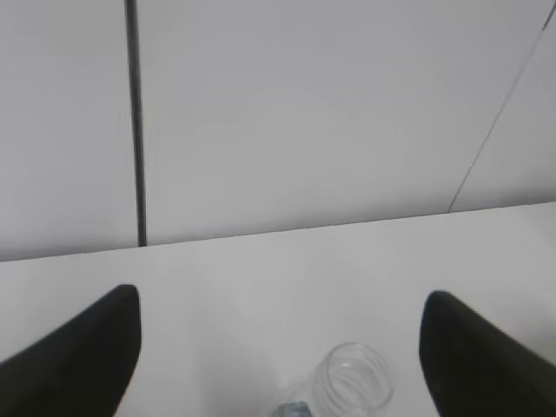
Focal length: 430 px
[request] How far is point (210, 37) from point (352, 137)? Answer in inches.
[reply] I get 7.2 inches.
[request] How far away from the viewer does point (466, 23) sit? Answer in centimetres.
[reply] The camera is 40.0 centimetres from point (466, 23).
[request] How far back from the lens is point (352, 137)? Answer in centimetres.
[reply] Maybe 44.5 centimetres.
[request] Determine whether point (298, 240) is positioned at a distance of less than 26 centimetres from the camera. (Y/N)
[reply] N
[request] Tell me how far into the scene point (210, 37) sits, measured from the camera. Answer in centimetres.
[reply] The camera is 32.9 centimetres from point (210, 37).
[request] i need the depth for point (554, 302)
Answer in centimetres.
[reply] Estimated at 46.2 centimetres.
